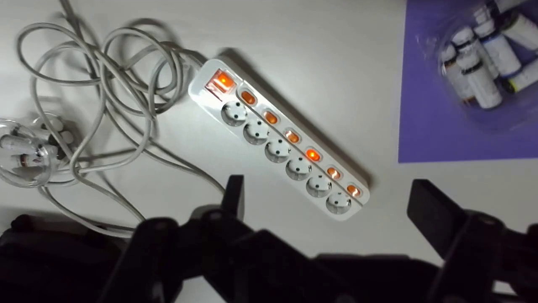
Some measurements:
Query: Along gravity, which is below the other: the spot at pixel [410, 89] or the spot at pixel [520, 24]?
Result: The spot at pixel [410, 89].
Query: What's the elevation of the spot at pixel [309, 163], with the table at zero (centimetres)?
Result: Approximately 3.6 cm.
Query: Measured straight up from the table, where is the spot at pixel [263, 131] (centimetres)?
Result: Approximately 2.4 cm.
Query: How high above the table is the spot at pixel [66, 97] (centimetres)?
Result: Approximately 0.0 cm.
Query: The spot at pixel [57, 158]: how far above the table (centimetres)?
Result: Approximately 4.5 cm.
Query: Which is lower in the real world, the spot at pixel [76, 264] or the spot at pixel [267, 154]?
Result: The spot at pixel [267, 154].
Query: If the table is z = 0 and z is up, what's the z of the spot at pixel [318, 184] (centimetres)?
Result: Approximately 2.5 cm.
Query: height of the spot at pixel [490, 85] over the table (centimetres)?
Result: Approximately 4.0 cm.
